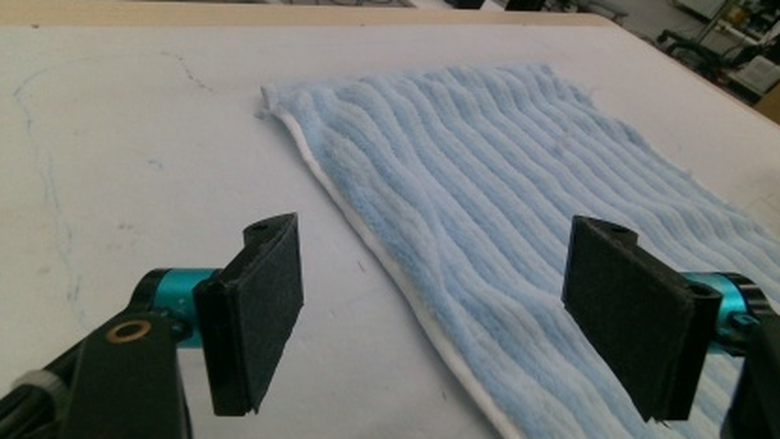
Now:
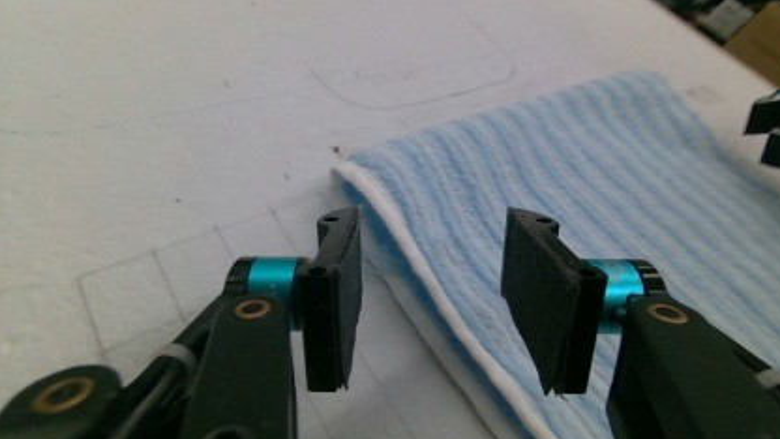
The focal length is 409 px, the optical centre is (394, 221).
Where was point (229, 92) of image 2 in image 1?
[364, 276]
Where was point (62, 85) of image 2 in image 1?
hidden
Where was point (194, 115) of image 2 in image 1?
[334, 314]
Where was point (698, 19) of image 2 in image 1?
[728, 76]
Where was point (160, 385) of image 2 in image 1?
on the gripper
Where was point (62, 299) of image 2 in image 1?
out of view
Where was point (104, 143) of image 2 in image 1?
hidden
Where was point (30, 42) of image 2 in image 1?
[170, 235]
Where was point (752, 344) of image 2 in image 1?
out of view
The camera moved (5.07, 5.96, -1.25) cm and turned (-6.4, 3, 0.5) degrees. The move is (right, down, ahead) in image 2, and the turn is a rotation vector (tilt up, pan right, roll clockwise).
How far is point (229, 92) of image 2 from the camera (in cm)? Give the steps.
Same point in image 1: (364, 276)
Lens distortion: small
Corrected for the turn = (364, 276) rotated by (6.4, -3, -0.5) degrees = (343, 230)
Shift in y = 230 - 92 = 138 px
Pixels from centre = 230 - 221 = 9 px
Depth = (focal length * move down - pixels from centre * move ahead) / shift = (409 * 5.96 - 9 * (-1.25)) / 138 = (2437.64 - (-11.25)) / 138 = 2448.89 / 138 = 17.7 cm
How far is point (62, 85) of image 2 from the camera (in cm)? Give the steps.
Same point in image 1: hidden, so can't triangulate
Depth ≈ 15.1 cm
